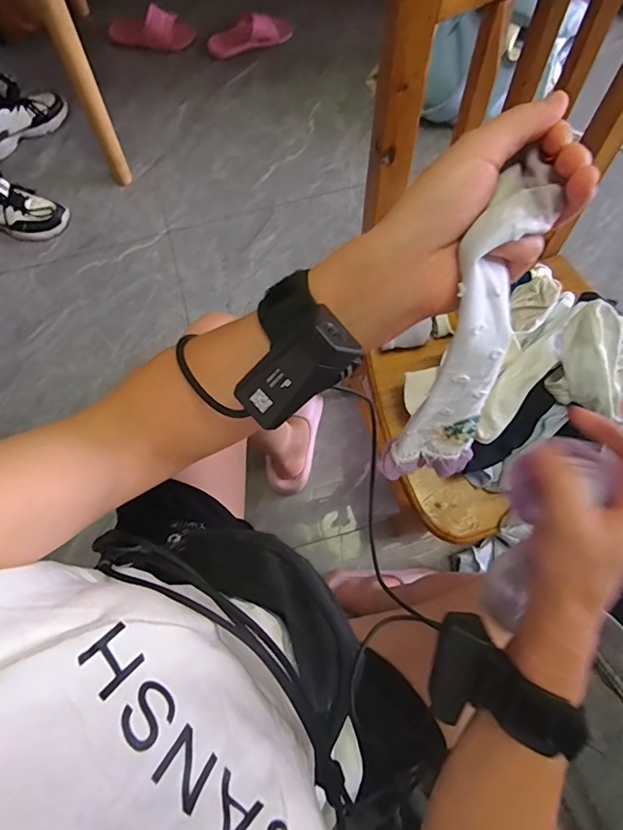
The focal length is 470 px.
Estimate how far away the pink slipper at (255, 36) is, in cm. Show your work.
Opposite edges: (206, 48), (290, 25)
Physical span across the line of sight ≈ 23.7 cm
Span in pixels = √((290 - 206)² + (48 - 25)²) = 87 px
Distance = focal length × physical span / span in pixels = 470 × 23.7 / 87 = 128.0 cm
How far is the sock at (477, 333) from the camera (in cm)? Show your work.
Opposite edges: (534, 145), (417, 469)
Physical span across the line of sight ≈ 20.6 cm
Span in pixels = √((534 - 417)² + (469 - 145)²) = 344 px
Distance = focal length × physical span / span in pixels = 470 × 20.6 / 344 = 28.1 cm
